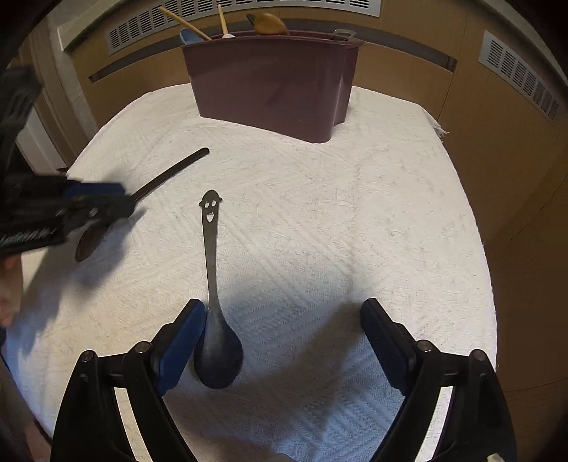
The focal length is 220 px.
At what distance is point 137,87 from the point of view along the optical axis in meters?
0.347

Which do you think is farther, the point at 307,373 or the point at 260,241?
the point at 260,241

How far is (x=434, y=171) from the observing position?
0.590ft

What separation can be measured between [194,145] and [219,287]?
0.515ft

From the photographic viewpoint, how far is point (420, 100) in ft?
0.910

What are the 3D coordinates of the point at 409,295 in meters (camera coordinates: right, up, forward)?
(0.079, -0.034, 0.117)

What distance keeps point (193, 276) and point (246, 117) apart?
174 mm

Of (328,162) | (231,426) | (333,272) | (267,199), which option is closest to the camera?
(231,426)

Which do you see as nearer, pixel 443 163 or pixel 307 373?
pixel 307 373

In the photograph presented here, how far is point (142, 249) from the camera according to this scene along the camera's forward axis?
137 millimetres

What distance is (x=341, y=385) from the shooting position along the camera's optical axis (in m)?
0.093

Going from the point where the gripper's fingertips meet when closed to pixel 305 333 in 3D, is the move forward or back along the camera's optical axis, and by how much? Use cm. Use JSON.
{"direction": "back", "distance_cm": 2.0}

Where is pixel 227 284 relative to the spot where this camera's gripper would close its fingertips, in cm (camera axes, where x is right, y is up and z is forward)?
(-3.4, 1.1, -0.5)

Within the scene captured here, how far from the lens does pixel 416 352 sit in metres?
0.061

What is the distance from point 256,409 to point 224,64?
0.271 metres

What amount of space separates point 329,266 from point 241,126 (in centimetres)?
18.1

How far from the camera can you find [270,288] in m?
0.123

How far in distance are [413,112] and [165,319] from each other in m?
0.400

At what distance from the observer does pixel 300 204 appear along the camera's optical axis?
0.154 meters

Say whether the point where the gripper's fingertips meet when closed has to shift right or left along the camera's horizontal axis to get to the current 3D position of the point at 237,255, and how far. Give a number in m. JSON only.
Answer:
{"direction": "left", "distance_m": 0.029}

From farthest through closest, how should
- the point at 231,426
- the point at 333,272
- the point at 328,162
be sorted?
1. the point at 328,162
2. the point at 333,272
3. the point at 231,426

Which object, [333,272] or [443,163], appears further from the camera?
[443,163]

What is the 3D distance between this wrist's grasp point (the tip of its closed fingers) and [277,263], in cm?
2.4

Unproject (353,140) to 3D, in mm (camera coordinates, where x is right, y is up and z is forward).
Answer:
(72, 103, 199)

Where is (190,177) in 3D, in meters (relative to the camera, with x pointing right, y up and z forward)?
(-0.080, 0.055, 0.172)

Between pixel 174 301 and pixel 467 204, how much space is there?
0.264 m

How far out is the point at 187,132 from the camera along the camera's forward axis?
0.215m
